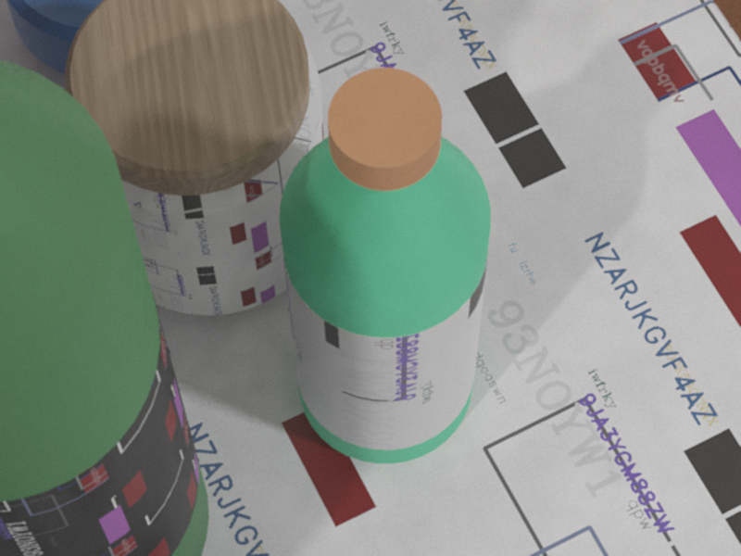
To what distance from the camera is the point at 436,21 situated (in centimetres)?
73.5

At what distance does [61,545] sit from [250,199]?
0.131 m

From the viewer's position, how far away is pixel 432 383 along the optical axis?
60.1cm

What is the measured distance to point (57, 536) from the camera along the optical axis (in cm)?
52.9

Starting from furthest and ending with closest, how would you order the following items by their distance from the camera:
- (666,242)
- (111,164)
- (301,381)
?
(666,242) > (301,381) > (111,164)

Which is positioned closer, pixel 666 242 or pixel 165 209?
pixel 165 209

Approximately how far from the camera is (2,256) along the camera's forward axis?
41.1 cm

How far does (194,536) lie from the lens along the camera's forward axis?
627 mm

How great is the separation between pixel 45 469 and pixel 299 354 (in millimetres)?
147

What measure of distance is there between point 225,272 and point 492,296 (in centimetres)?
10.1

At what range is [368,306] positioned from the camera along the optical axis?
54.0 cm

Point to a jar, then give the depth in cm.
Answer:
(201, 136), 59.4 cm

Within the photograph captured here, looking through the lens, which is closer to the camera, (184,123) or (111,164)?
(111,164)

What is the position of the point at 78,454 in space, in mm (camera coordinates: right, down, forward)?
(-74, 45, 487)

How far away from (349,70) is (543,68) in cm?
7.3

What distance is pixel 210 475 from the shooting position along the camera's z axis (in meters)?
0.660

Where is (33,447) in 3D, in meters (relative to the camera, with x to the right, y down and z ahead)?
(-0.082, 0.041, 0.468)

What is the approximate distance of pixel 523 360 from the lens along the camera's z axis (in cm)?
67.7
